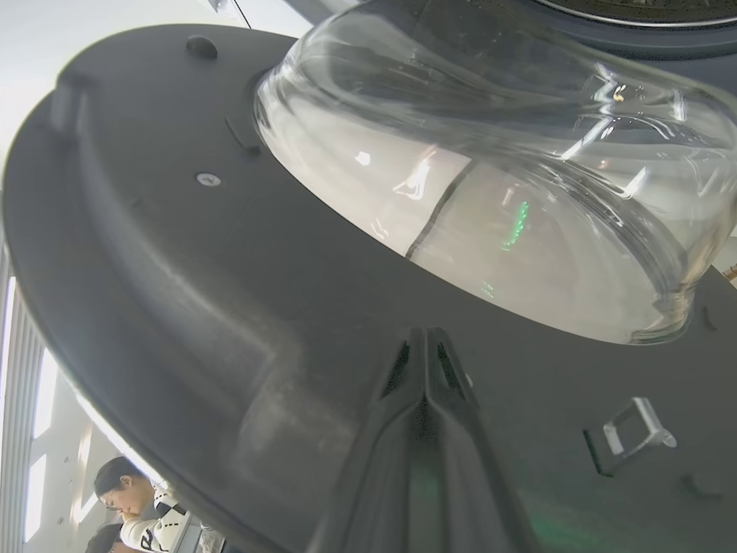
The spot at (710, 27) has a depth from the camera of 24.3cm.
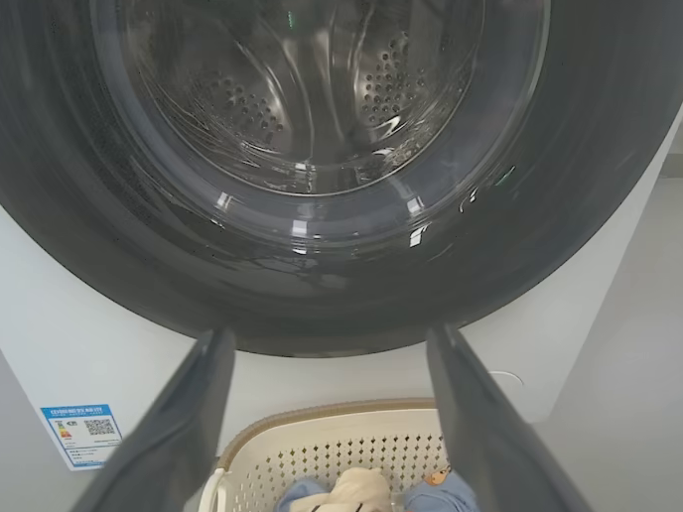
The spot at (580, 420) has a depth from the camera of 62.4cm.
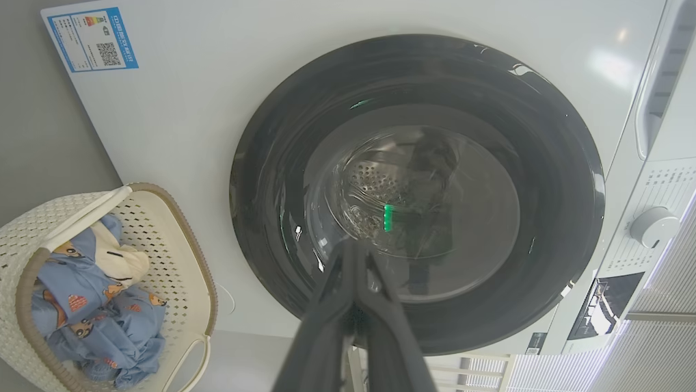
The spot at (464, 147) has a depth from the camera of 40.5cm.
